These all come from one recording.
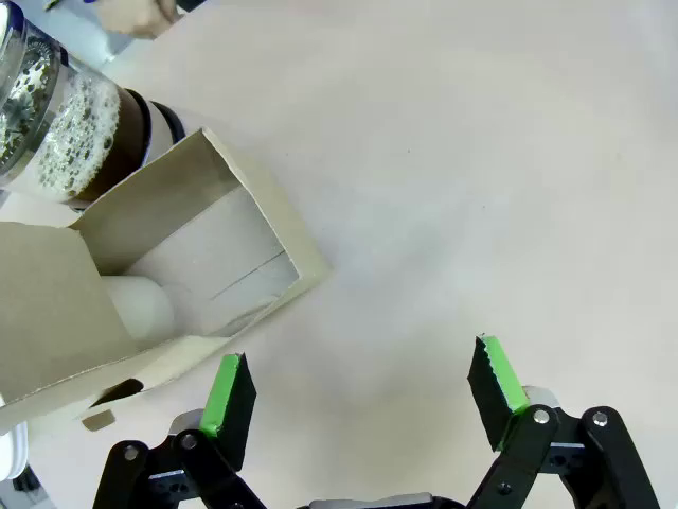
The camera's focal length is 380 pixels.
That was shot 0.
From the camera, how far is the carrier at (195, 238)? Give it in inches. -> 9.9 inches.
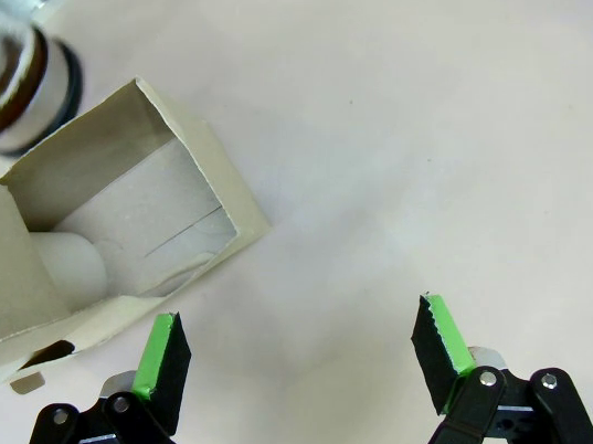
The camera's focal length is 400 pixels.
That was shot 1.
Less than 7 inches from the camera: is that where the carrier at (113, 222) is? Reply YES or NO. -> NO.
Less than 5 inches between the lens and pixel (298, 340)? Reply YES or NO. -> NO.
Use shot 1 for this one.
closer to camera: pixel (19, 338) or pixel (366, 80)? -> Pixel (19, 338).
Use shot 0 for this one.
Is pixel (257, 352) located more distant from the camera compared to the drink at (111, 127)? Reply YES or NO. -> YES.
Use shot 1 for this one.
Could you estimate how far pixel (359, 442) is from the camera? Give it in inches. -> 8.9 inches.
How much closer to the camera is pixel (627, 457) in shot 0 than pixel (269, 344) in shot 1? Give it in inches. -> 6.7 inches.
